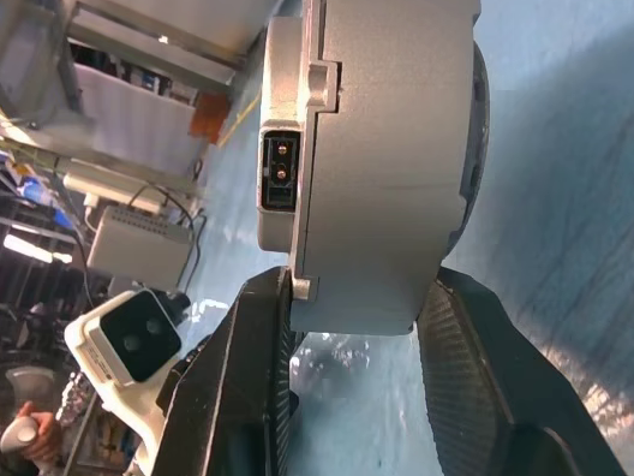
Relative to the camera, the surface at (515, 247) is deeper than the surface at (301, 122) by 64 millimeters.
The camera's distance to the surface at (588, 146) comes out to 131 millimeters.
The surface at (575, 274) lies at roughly 123 millimeters from the camera.
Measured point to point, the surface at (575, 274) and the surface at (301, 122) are 86 millimeters apart.
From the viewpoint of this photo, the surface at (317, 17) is 75 millimeters away.
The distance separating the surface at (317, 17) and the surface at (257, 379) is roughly 56 millimeters.
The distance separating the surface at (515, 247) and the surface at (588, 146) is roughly 34 millimeters.
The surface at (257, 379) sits 66 millimeters from the camera.
